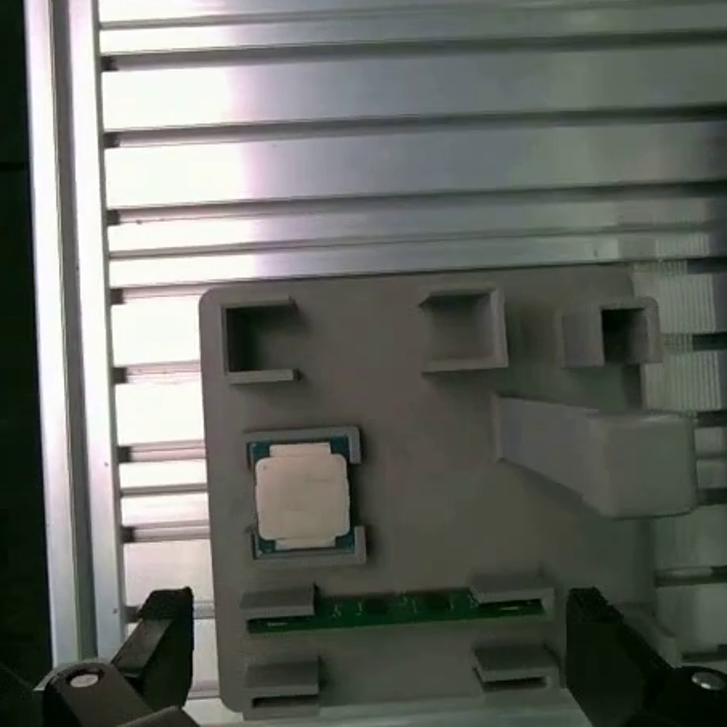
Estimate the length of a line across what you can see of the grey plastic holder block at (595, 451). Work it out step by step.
Physical span ≈ 2.7 cm
Opposite edges: (590, 506), (599, 411)
Span in the image = √((599 − 590)² + (506 − 411)²) = 95 px
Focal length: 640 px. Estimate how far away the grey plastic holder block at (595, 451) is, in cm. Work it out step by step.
Distance = focal length × physical span ÷ span in the image = 640 × 2.7 ÷ 95 = 18.2 cm
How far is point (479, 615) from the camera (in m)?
0.288
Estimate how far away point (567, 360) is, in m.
0.311
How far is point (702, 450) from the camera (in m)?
0.324
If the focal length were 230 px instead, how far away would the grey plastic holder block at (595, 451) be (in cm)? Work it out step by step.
Distance = focal length × physical span ÷ span in the image = 230 × 2.7 ÷ 95 = 6.5 cm
